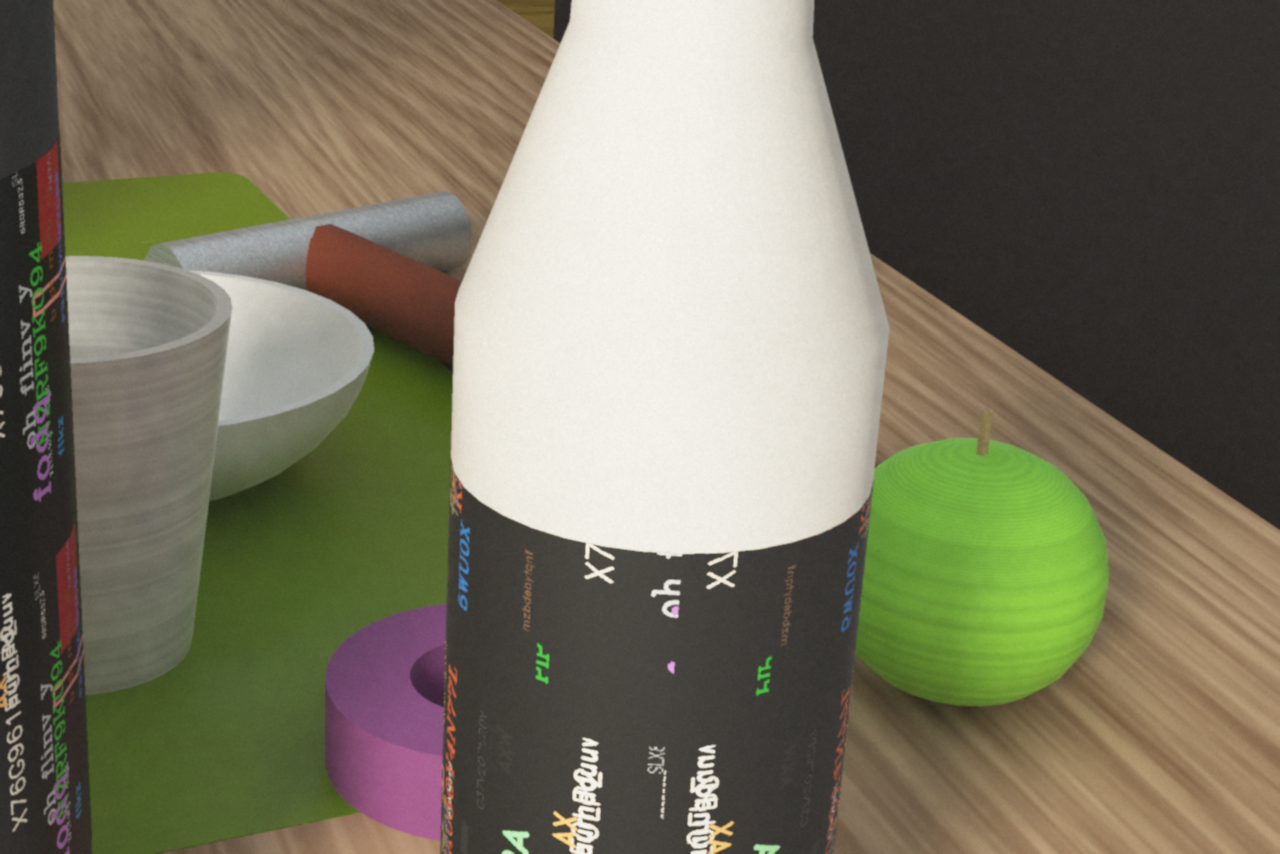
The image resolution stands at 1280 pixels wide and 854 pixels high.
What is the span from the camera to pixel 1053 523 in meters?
0.46

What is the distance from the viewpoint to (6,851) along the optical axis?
1.021 ft

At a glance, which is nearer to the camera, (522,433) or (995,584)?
(522,433)

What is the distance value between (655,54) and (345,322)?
0.33 metres

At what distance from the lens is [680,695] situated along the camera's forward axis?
0.29m

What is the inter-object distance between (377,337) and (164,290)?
198mm

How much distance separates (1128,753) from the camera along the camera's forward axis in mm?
468

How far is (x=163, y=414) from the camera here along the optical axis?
1.451 ft

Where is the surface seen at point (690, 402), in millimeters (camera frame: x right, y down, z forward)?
(6, -3, 273)

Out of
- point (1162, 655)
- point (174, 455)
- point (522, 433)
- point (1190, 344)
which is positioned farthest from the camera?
point (1190, 344)

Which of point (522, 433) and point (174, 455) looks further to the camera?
point (174, 455)

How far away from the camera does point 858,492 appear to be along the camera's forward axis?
29.6 cm

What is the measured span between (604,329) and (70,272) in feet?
0.80

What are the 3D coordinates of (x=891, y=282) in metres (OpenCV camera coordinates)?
(0.088, -0.051, 0.760)

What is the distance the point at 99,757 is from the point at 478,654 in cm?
17.0

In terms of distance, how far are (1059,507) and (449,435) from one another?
0.21 metres

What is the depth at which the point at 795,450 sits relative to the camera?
28.1 centimetres

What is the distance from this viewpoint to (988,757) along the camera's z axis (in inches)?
18.23

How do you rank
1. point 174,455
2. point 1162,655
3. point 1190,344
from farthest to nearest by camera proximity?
point 1190,344, point 1162,655, point 174,455

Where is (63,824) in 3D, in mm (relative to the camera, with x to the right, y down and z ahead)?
(-86, 60, 325)

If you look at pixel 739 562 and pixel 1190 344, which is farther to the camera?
pixel 1190 344

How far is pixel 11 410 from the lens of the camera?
29.2cm

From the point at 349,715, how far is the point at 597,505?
162 millimetres
